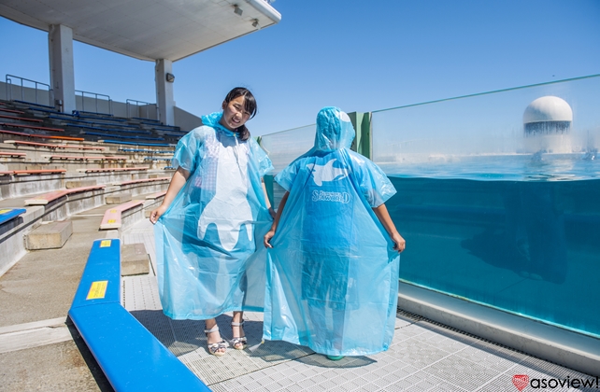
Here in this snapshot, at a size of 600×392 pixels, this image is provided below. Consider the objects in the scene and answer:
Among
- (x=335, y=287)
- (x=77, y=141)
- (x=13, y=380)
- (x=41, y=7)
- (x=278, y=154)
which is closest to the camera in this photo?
(x=13, y=380)

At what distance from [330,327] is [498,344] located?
110 cm

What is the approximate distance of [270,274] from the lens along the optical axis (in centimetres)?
227

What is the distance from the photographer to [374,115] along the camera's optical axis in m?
3.23

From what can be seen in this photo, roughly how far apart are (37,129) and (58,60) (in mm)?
6291

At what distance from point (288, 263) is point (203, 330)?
87cm

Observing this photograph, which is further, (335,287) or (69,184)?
(69,184)

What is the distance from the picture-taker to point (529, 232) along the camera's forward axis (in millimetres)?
2303

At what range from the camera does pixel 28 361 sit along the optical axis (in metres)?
1.67

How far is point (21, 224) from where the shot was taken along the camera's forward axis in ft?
11.9

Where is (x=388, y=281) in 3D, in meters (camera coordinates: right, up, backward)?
(0.49, -0.48, -2.13)

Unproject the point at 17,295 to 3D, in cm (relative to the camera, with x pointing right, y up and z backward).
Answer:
(-187, -66, -253)

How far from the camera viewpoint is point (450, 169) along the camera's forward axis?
275 centimetres

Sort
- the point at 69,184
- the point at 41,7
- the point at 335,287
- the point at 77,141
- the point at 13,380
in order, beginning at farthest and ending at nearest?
the point at 41,7
the point at 77,141
the point at 69,184
the point at 335,287
the point at 13,380

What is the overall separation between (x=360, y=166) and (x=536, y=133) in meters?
1.11

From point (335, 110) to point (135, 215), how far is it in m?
6.08

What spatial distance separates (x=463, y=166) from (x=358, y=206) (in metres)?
1.05

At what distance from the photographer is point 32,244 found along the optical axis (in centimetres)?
371

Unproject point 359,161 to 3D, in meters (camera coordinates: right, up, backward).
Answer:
(0.33, 0.19, -2.10)

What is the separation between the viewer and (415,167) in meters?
3.01

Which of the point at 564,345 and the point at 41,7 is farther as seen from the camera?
the point at 41,7

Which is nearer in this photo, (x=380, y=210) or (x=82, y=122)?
(x=380, y=210)

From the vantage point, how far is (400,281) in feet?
10.4
